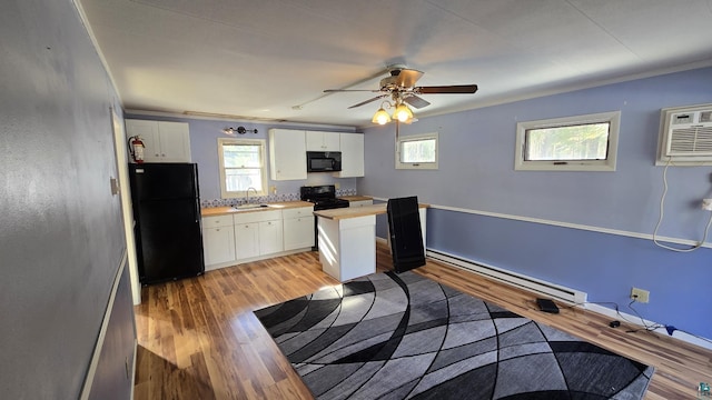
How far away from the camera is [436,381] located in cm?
209

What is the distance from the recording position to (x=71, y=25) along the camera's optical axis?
4.09 feet

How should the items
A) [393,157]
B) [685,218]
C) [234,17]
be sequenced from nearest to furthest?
[234,17] < [685,218] < [393,157]

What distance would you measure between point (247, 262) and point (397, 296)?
252 centimetres

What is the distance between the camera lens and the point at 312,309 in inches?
123

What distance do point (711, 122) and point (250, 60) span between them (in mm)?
3649

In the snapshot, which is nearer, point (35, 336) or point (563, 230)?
point (35, 336)

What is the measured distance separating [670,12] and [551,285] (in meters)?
2.72

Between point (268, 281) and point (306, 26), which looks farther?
point (268, 281)

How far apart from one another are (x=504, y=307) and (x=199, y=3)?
3.61m

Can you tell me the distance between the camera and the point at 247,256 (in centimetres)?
456

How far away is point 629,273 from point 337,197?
450cm

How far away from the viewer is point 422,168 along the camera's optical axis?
4.80 m

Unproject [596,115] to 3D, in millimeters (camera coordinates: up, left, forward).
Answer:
(853, -2413, 2916)

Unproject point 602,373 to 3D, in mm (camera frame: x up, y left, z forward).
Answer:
(-1283, -1816, 2145)

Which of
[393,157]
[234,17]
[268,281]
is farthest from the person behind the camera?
[393,157]

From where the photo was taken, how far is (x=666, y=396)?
77.9 inches

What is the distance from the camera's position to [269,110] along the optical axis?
414 cm

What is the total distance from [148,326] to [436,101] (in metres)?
4.07

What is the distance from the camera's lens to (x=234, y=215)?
438 cm

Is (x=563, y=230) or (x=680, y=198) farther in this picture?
(x=563, y=230)

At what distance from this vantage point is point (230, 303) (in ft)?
10.8

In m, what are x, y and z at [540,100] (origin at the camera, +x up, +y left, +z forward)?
(1.14, -2.11, 3.34)
